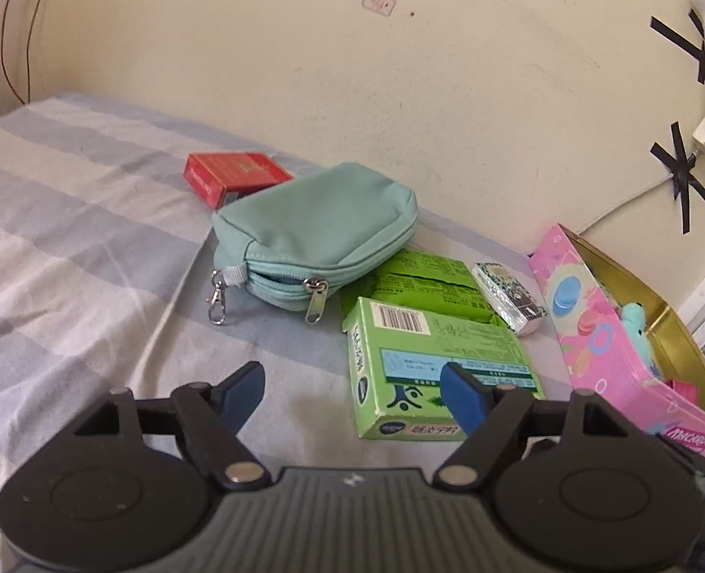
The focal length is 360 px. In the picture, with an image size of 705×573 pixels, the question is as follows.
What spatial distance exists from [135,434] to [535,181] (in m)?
0.490

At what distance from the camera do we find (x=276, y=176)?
0.985 ft

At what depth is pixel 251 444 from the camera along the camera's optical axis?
0.150 m

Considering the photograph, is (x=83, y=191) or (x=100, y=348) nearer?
(x=100, y=348)

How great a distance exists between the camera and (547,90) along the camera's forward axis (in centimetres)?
34.5

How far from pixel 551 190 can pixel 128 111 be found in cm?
56.9

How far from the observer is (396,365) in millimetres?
185

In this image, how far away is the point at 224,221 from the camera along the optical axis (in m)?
0.201

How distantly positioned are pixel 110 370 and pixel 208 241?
0.123m

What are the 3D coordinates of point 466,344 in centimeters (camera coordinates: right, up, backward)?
(7.1, -3.6, -21.8)

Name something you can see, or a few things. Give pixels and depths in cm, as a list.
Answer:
- red box (234, 175): 27.3 cm

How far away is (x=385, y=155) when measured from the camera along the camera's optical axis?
0.426m

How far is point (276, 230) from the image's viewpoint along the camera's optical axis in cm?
21.5

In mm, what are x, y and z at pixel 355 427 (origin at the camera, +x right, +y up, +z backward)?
(2, -73, -178)

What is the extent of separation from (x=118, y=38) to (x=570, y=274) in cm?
64.9

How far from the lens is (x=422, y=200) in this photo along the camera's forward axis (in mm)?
457

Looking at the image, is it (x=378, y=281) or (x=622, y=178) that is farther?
(x=622, y=178)

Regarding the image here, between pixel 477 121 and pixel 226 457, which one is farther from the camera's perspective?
pixel 477 121
